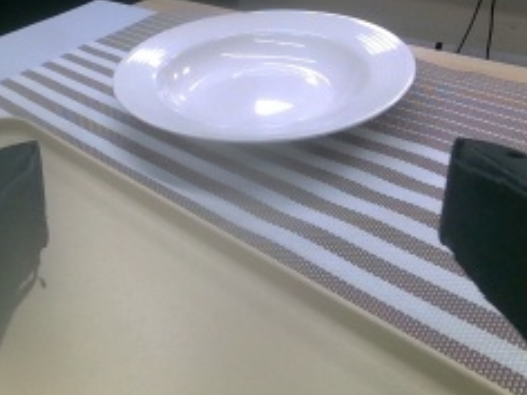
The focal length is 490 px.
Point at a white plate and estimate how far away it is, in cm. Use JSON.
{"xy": [262, 74], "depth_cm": 39.2}
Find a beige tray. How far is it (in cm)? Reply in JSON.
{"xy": [170, 318], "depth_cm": 21.0}
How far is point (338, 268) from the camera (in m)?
0.227
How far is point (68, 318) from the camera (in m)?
0.215
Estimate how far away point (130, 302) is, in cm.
21.9
